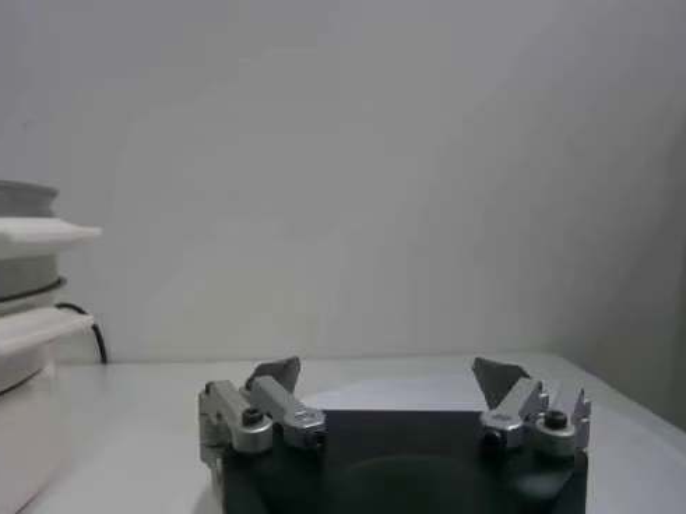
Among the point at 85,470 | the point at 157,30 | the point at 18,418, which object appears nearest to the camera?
the point at 18,418

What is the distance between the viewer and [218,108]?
61.0 centimetres

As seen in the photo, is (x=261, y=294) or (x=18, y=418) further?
(x=261, y=294)

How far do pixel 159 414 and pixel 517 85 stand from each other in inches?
23.20

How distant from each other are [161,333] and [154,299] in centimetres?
4.7

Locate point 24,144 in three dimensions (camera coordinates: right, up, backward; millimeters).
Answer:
(-420, 148, -623)

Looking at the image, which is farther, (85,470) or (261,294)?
(261,294)

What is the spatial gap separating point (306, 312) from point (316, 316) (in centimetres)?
1.5

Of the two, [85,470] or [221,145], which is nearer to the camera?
[85,470]

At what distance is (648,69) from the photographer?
602 millimetres

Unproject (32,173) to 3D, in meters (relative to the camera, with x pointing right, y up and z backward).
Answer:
(-0.411, 0.110, -0.626)

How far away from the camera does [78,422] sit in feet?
1.515

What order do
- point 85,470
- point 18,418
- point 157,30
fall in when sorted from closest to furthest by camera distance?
point 18,418 → point 85,470 → point 157,30

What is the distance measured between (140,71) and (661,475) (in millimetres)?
693

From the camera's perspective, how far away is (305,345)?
641 millimetres

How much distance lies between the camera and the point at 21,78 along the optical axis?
2.019 feet

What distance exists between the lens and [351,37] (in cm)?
59.6

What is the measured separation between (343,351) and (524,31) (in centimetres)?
49.8

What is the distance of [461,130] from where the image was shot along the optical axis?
2.001 ft

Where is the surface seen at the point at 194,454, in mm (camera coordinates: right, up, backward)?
(-125, -167, -392)

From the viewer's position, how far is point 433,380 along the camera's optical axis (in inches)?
18.93

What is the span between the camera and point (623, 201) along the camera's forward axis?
623mm

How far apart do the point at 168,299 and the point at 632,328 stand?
0.661 metres
